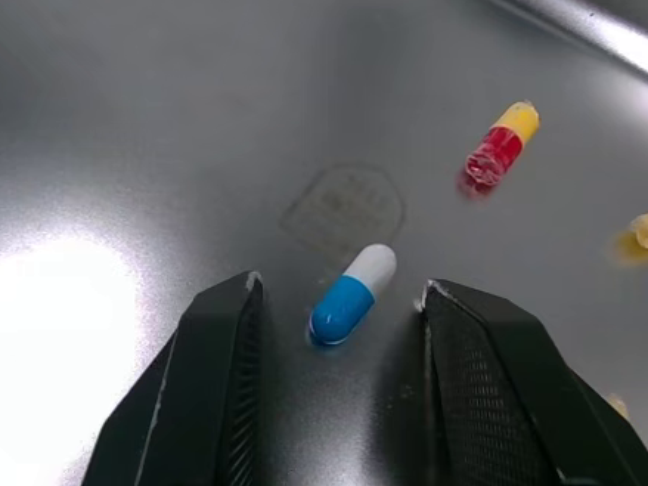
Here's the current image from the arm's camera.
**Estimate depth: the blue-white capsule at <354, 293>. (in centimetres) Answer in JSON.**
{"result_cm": 10.1}

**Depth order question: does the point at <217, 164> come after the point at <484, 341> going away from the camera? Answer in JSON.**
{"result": true}

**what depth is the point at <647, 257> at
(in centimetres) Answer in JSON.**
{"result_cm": 11.8}

